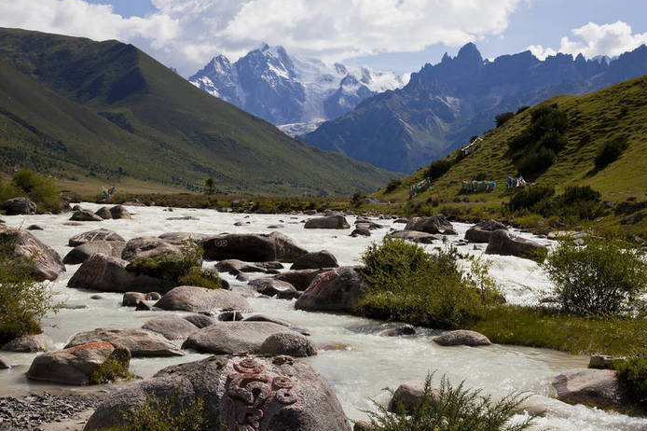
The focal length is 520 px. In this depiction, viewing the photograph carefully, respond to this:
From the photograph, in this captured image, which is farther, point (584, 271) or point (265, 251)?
point (265, 251)

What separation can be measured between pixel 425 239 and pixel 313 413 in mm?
32724

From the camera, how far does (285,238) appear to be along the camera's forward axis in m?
33.8

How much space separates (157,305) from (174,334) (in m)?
4.72

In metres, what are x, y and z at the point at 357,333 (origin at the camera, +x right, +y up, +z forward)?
(1.14, -3.96, 17.43)

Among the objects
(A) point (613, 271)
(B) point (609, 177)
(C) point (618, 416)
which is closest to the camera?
(C) point (618, 416)

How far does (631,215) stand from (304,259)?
29.6 m

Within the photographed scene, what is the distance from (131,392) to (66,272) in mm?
20081

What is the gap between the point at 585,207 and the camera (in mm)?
49219

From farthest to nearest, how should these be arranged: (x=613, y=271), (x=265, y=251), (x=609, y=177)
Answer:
(x=609, y=177) → (x=265, y=251) → (x=613, y=271)

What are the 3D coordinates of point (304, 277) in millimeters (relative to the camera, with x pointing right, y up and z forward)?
(-943, -3033, 25310)

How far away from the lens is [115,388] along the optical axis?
1124cm

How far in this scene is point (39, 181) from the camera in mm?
68498

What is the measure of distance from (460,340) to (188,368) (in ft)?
31.2

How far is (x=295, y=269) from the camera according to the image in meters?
29.1

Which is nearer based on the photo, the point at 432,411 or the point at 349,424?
the point at 432,411

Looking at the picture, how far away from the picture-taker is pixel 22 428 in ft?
29.3

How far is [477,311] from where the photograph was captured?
18301mm

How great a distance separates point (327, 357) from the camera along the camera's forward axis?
1428 cm

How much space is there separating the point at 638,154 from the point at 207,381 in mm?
70112

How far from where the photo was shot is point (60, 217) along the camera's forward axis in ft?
187

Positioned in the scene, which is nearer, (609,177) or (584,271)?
(584,271)

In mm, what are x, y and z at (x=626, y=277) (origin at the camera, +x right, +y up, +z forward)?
(10169, -2075, 17522)
